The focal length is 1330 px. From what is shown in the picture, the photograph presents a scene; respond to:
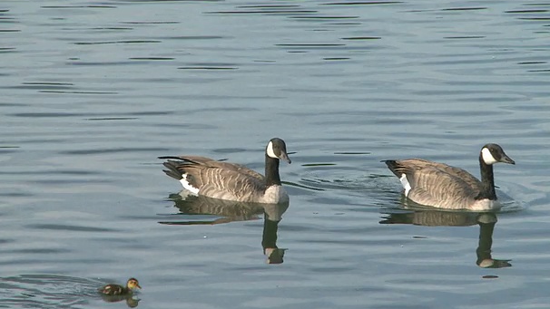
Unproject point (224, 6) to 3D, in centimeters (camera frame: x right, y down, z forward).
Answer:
(-152, -447, 4010)

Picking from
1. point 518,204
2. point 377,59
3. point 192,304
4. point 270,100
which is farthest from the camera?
point 377,59

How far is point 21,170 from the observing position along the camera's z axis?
20.9m

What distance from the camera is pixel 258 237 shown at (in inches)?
691

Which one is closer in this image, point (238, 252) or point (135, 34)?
point (238, 252)

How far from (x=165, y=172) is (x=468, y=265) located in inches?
241

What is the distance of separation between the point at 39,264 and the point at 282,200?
4848 millimetres

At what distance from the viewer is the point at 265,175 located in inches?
795

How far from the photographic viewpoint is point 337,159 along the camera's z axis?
2189 centimetres

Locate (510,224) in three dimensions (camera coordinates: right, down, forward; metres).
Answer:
(3.28, 0.97, 18.48)

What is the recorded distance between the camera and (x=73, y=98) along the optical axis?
2694 centimetres

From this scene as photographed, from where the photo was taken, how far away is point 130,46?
33507 mm

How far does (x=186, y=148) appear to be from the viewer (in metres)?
22.5

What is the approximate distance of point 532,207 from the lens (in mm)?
19059

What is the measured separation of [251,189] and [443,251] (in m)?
4.14

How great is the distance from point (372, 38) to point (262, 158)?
12.9 metres

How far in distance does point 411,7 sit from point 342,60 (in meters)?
9.29

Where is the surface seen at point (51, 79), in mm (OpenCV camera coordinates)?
(-4873, -1641, 28897)

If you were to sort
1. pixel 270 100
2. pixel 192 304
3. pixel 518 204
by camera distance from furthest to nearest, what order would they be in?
pixel 270 100 > pixel 518 204 > pixel 192 304

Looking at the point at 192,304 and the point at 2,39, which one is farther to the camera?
the point at 2,39

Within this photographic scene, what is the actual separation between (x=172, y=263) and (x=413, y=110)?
1068 centimetres

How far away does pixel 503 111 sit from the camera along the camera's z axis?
25.5 m

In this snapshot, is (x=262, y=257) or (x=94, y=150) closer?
(x=262, y=257)
